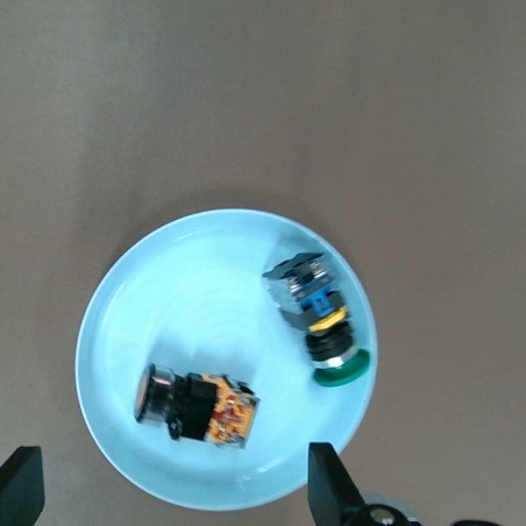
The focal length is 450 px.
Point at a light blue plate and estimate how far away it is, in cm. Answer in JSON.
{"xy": [109, 338], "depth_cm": 27.0}
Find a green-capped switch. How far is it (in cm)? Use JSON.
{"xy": [319, 320], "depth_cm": 26.0}
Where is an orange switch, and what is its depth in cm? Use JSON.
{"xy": [197, 407], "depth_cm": 25.7}
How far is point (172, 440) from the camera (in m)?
0.278
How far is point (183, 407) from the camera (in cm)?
25.8
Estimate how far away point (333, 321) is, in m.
0.258
